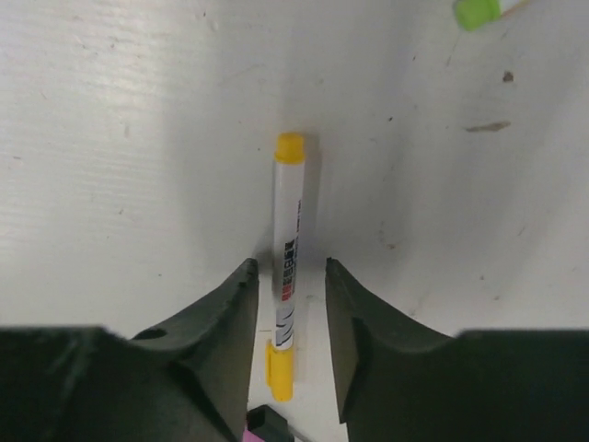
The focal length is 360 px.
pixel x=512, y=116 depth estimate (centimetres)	12.1
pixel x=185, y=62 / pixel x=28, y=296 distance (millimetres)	129
